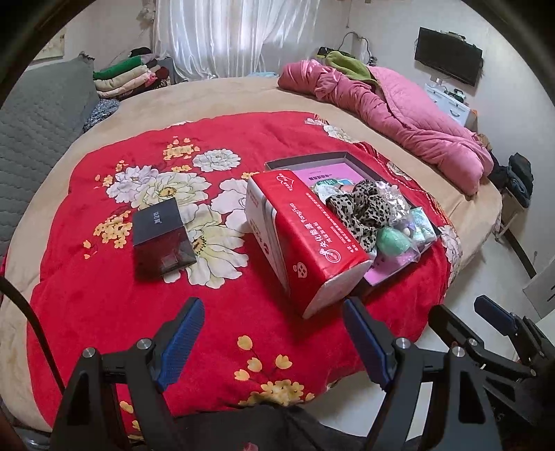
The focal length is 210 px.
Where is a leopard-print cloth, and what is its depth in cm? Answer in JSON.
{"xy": [363, 210], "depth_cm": 26.7}
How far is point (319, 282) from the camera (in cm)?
18.9
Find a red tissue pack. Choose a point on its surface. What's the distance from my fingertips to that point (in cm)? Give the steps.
Where the fingertips would meet: at (275, 298), depth ≈ 13.1 cm
Red tissue pack: at (318, 262), depth ≈ 19.5 cm
Forward = object depth - fingertip depth = 19.5 - 13.1 = 6.4 cm
Right of the fingertips ≈ 4.1 cm
Down from the fingertips ≈ -1.6 cm
Distance = √(forward² + right² + down²) = √(6.4² + 4.1² + (-1.6)²) = 7.8 cm
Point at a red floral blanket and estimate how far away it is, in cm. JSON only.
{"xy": [255, 351], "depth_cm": 21.4}
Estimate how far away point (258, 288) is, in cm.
26.7
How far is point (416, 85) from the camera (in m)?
0.763
